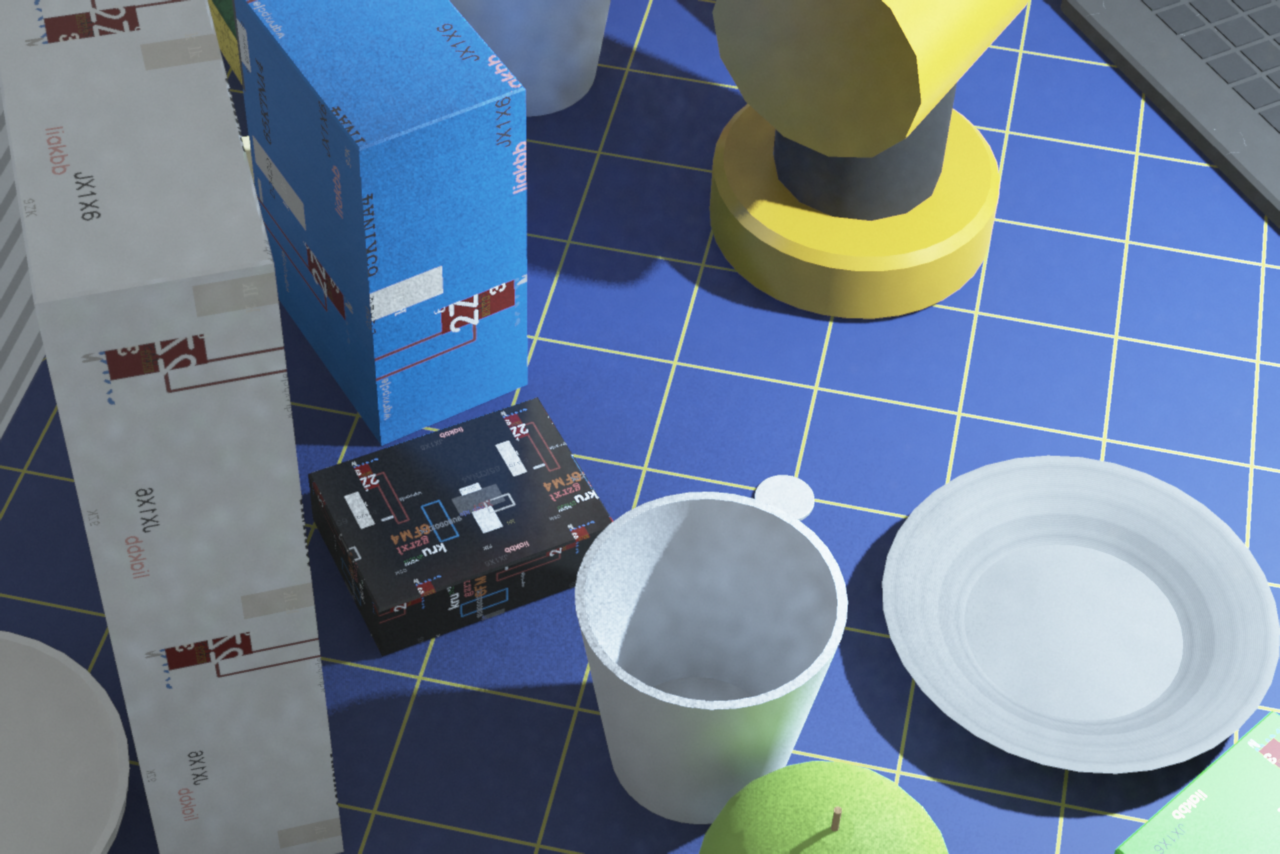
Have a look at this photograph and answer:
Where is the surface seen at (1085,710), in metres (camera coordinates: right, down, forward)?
(0.157, 0.100, 0.836)

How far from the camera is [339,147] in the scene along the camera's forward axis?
0.815 meters

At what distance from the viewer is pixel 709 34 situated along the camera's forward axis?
108.3cm

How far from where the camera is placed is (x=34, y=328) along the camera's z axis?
2159 mm

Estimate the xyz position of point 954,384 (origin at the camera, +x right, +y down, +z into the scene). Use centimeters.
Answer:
(12.5, -1.7, 94.3)

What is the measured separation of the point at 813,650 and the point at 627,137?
1.072 ft

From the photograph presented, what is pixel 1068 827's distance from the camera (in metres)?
0.808

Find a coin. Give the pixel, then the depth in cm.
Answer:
(787, 495), 90.0 cm

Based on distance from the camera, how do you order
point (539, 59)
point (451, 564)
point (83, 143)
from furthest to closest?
point (539, 59) > point (451, 564) > point (83, 143)

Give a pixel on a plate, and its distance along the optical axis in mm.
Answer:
[1081,614], 864 mm

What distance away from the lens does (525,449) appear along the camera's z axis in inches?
34.52

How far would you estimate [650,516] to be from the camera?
30.90 inches

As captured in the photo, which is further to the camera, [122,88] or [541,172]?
[541,172]

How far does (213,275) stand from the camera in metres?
0.583

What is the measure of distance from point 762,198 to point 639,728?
282 mm

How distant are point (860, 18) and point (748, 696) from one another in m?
0.248

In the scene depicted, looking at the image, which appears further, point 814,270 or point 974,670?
point 814,270

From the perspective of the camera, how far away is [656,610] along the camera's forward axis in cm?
81.4

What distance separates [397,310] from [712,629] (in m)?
0.165
